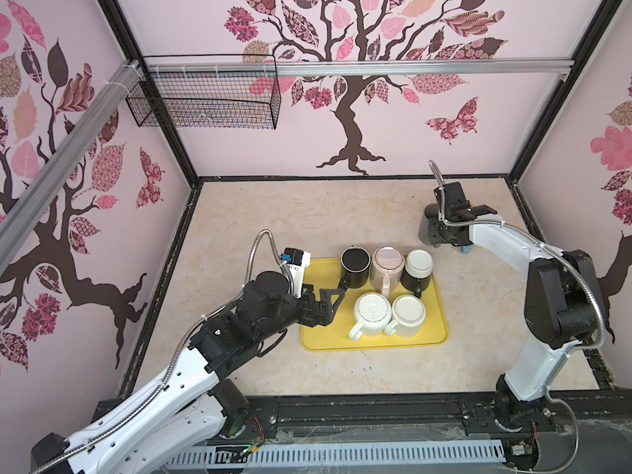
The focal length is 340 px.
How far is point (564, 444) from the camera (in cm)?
73.2
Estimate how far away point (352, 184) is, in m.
1.225
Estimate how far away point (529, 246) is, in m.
0.558
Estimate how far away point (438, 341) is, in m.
0.858
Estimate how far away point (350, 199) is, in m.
1.177
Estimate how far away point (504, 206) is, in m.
1.159
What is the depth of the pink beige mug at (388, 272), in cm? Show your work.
Endpoints: (388, 245), (388, 298)
Actual size ~ 13.8 cm
Size in the image = 298 - 245 = 53 px
Depth = focal length * actual size / size in the image = 340 * 13.8 / 53 = 88.5 cm
